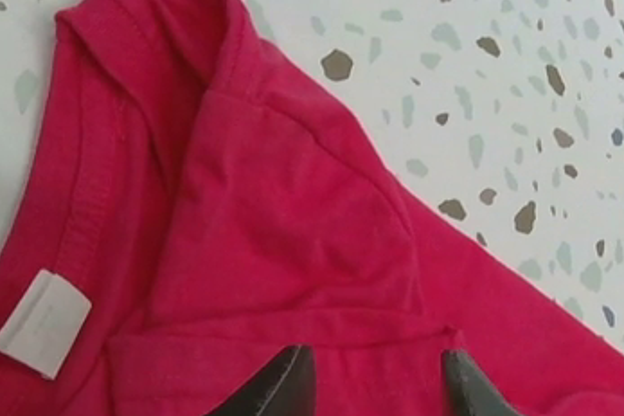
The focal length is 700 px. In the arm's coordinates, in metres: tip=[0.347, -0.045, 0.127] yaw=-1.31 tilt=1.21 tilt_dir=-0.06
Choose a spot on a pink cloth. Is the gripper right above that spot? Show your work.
Pink cloth: at (229, 218)
Going straight down, the gripper lands at: (167, 384)
Gap right in the image: about 0.019 m
Gap up in the image: about 0.060 m
Image right, in the arm's axes = (cos(yaw), sin(yaw)) = (cos(-1.31), sin(-1.31)) = (0.258, -0.966)
Image up, in the arm's axes = (-sin(yaw), cos(yaw)) = (0.966, 0.258)
Move = gap right * image right + gap up * image up = 0.019 * (0.258, -0.966) + 0.060 * (0.966, 0.258) = (0.063, -0.003) m
Target = tip + move = (0.347, -0.045) + (0.063, -0.003) = (0.410, -0.048) m
Distance to move = sqrt(0.063^2 + (-0.003)^2) = 0.063 m
Lined up (within 0.02 m)? 0.063 >= 0.02, so no
